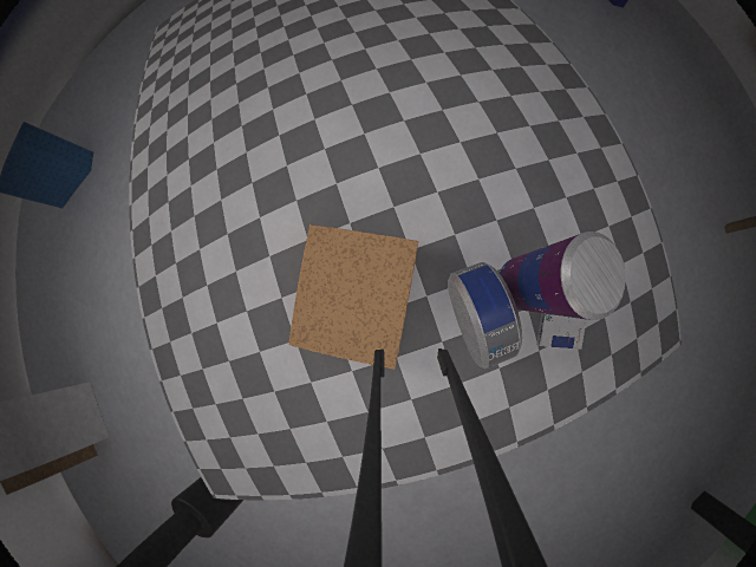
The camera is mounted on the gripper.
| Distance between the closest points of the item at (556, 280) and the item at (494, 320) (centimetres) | 1.4 centimetres |
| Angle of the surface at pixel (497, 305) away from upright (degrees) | 77 degrees |
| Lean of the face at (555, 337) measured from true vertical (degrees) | 90 degrees |
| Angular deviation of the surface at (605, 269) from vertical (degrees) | 90 degrees |
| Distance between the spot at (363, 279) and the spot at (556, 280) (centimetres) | 15.9 centimetres |
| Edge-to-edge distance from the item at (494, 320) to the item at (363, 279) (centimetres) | 3.1 centimetres |
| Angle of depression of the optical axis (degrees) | 83 degrees |
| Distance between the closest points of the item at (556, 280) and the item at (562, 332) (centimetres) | 1.0 centimetres |
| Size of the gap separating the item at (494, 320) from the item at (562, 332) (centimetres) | 4.8 centimetres |
